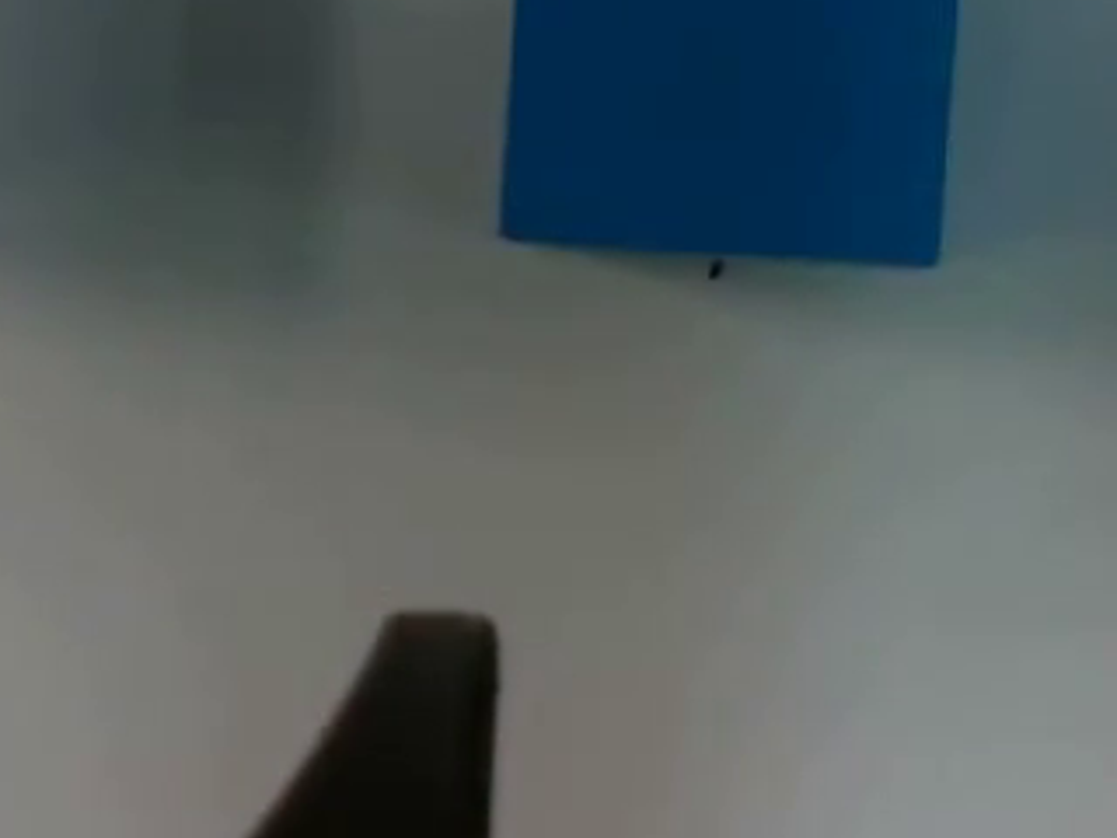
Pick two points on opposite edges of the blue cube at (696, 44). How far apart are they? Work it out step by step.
Physical span ~ 4.9 cm
Opposite edges: (515, 31), (953, 63)
Apparent span = sqrt((953 - 515)**2 + (63 - 31)**2) = 439 px
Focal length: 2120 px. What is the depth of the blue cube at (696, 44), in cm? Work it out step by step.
Depth = focal length * physical span / apparent span = 2120 * 4.9 / 439 = 23.7 cm
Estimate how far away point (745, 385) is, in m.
0.29
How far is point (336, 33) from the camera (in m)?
0.29
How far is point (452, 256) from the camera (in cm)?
29.1
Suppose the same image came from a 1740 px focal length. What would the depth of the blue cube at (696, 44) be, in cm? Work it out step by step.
Depth = focal length * physical span / apparent span = 1740 * 4.9 / 439 = 19.4 cm
